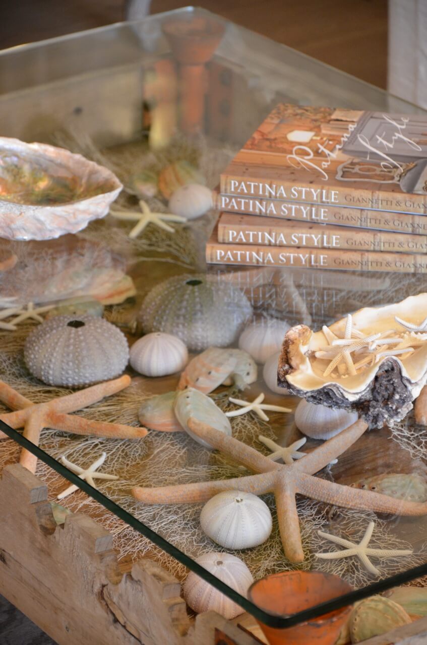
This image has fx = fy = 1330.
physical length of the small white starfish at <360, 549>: 7 cm.
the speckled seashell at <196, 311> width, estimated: 11 cm.
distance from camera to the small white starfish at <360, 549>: 103 cm.
